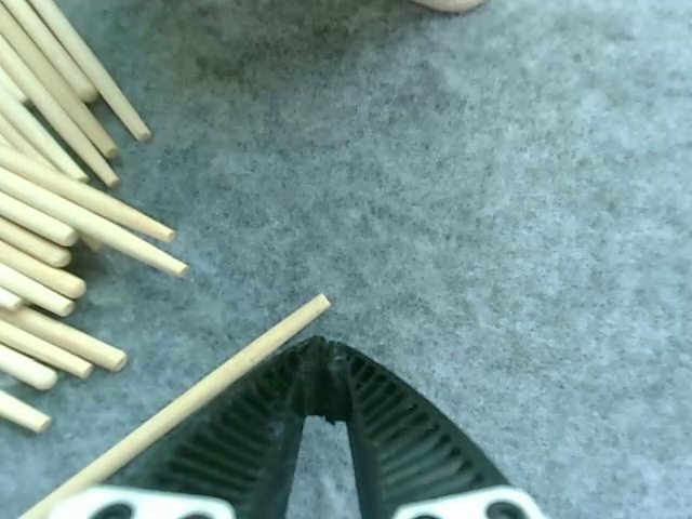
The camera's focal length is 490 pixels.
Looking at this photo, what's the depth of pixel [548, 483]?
5.3 inches.
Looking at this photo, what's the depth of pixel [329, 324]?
5.5 inches.
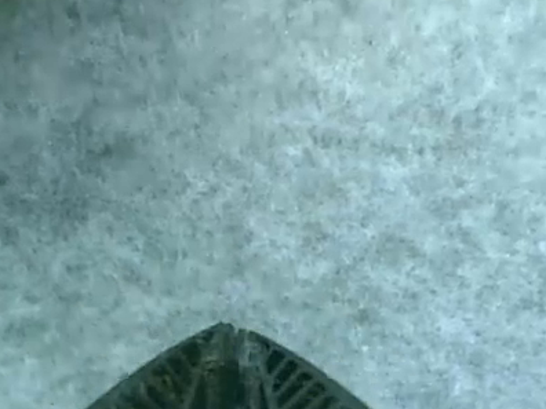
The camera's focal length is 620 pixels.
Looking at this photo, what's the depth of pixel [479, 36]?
5.6 inches.
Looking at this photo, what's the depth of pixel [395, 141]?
5.6 inches.
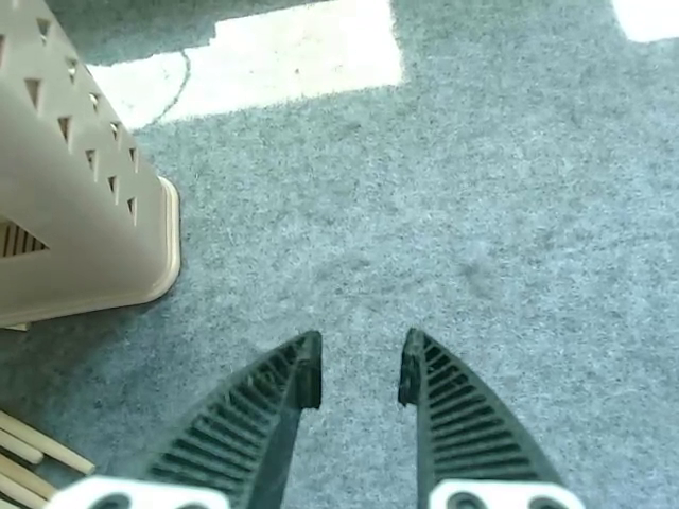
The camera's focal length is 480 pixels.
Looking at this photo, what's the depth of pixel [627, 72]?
10.8 inches.
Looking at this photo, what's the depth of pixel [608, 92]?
10.6 inches.
